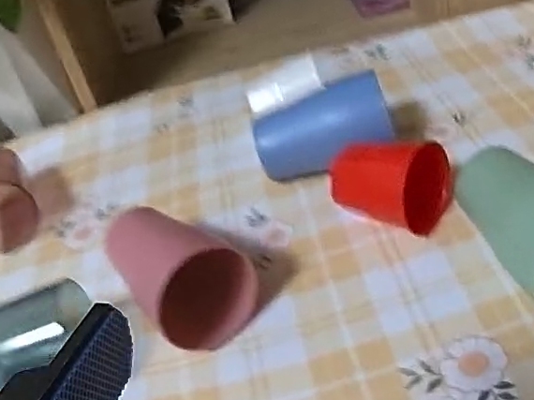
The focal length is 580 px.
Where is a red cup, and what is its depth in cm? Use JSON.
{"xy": [397, 184], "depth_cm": 36.8}
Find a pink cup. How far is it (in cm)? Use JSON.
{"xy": [195, 286], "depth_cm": 38.2}
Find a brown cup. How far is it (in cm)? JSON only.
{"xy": [2, 217], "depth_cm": 44.4}
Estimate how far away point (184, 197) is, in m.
0.48
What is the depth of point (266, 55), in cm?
72.1
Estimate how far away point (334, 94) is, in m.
0.44
